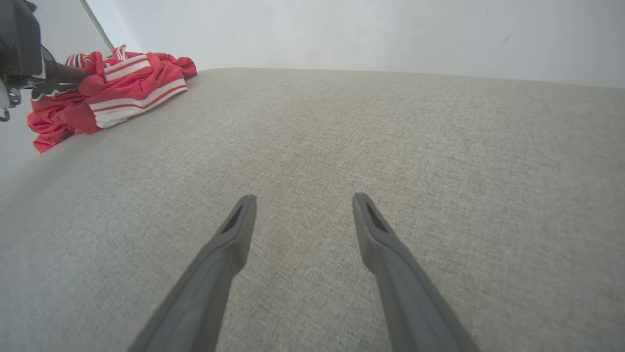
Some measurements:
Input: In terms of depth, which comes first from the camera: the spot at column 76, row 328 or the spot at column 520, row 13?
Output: the spot at column 76, row 328
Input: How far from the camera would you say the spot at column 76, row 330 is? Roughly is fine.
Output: 122 mm
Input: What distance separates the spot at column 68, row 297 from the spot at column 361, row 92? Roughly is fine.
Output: 274 mm
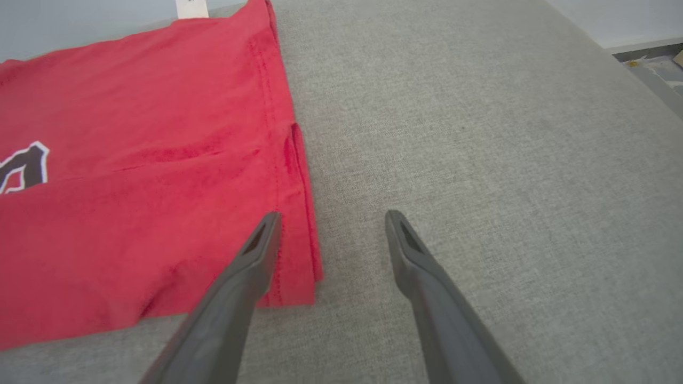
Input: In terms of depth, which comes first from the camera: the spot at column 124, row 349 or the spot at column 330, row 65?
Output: the spot at column 124, row 349
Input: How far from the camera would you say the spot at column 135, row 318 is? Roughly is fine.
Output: 107 mm
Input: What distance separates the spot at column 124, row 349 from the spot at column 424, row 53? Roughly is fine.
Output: 244 mm
